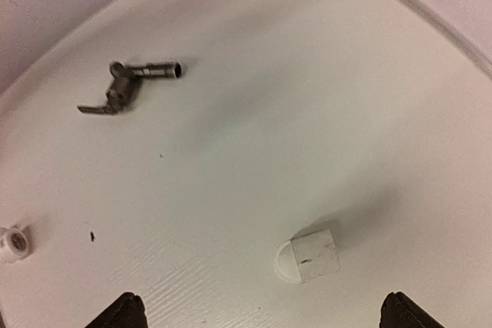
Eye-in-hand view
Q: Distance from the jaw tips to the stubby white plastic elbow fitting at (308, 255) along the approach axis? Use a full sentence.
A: Moving straight along its axis, the tool tip reaches the level of the stubby white plastic elbow fitting at (308, 255) after 93 mm.
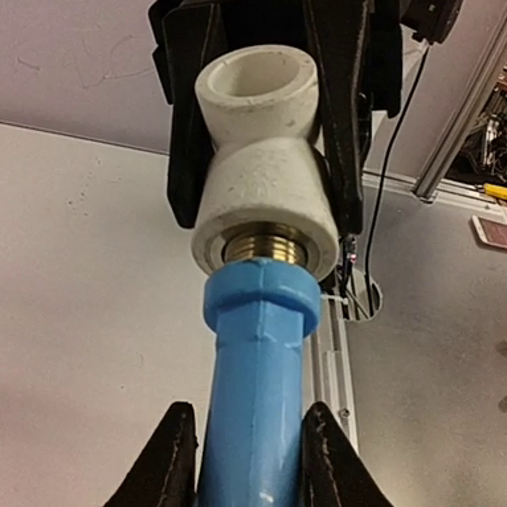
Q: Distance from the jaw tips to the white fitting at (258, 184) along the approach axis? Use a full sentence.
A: Moving straight along its axis, the tool tip reaches the level of the white fitting at (258, 184) after 33 mm.
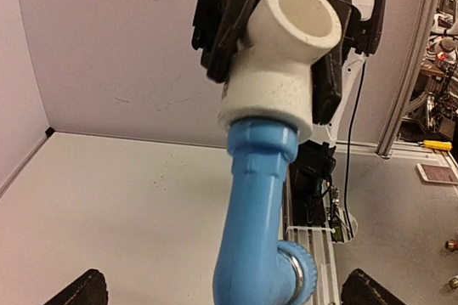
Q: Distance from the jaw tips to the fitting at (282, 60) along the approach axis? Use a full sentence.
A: Moving straight along its axis, the tool tip reaches the level of the fitting at (282, 60) after 41 mm.
